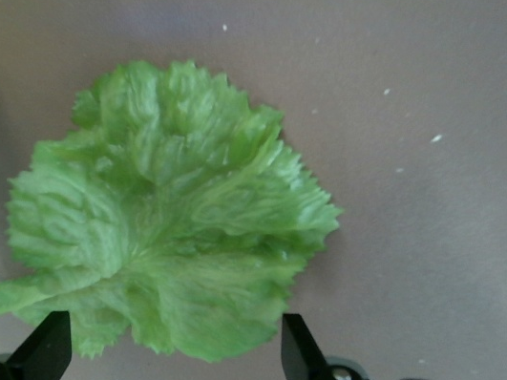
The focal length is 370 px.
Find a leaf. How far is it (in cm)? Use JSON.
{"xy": [170, 221], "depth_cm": 14.8}
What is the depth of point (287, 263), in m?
0.144
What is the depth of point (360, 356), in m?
0.156
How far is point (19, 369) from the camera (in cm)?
11.3
